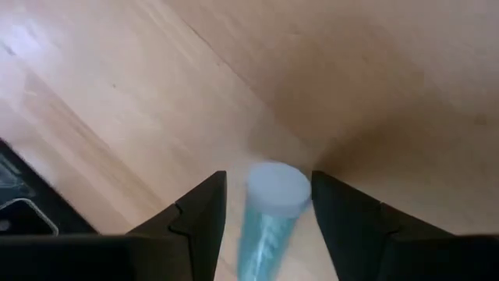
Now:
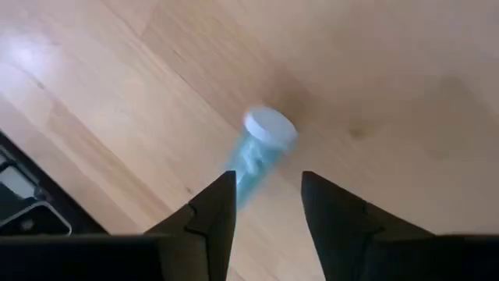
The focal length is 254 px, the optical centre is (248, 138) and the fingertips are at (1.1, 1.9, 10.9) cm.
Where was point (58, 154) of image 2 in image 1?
[40, 141]
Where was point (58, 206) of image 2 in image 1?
[42, 204]
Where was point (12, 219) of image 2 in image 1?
out of view
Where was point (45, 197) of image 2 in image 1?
[27, 192]
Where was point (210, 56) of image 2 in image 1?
out of view
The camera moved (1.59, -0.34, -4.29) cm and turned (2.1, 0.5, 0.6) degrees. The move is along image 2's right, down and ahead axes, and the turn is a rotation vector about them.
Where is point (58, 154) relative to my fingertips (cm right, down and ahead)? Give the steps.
In image 1: (40, 141)
Lens distortion: small
With the camera's turn undone = (40, 141) rotated by (-2.1, -0.5, -0.6) degrees = (36, 153)
Shift in x = 36 - 58 = -22 px
Pixels from centre = 36 - 248 = -212 px
Depth = (focal length * move right - pixels from centre * move ahead) / shift = (254 * 1.59 - (-212) * (-4.29)) / (-22) = (403.86 - 909.48) / (-22) = -505.62 / (-22) = 23.0 cm
Right of the camera: about -17.4 cm
Down from the camera: about 1.4 cm
Offset = (right, down, depth) - fingertips = (-17.4, 1.4, 23.0) - (1.1, 1.9, 10.9) = (-18.5, -0.5, 12.1) cm
If I closed now, would that point be between the fingertips? no
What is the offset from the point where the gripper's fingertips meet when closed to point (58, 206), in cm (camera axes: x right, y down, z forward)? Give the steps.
In image 1: (42, 204)
Lens distortion: small
With the camera's turn undone = (42, 204) rotated by (-2.1, -0.5, -0.6) degrees = (37, 217)
Shift in x = 37 - 58 = -21 px
Pixels from centre = 37 - 248 = -211 px
Depth = (focal length * move right - pixels from centre * move ahead) / shift = (254 * 1.59 - (-211) * (-4.29)) / (-21) = (403.86 - 905.19) / (-21) = -501.33 / (-21) = 23.9 cm
Right of the camera: about -18.1 cm
Down from the camera: about 6.4 cm
Offset = (right, down, depth) - fingertips = (-18.1, 6.4, 23.9) - (1.1, 1.9, 10.9) = (-19.2, 4.5, 13.0) cm
If I closed now, would that point be between the fingertips? no
